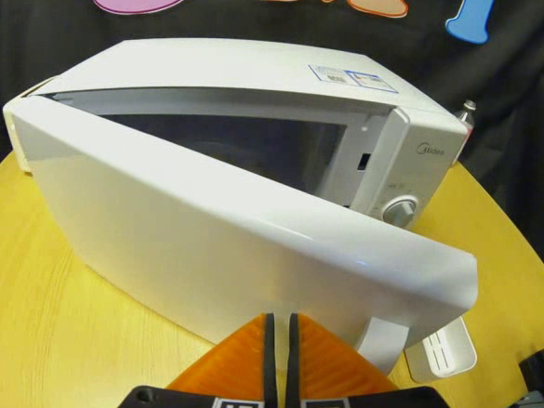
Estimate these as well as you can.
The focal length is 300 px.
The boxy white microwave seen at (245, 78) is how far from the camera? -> ~8.9 inches
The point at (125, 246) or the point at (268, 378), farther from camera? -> the point at (125, 246)
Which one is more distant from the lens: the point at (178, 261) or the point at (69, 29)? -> the point at (69, 29)
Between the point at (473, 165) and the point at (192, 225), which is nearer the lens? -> the point at (192, 225)
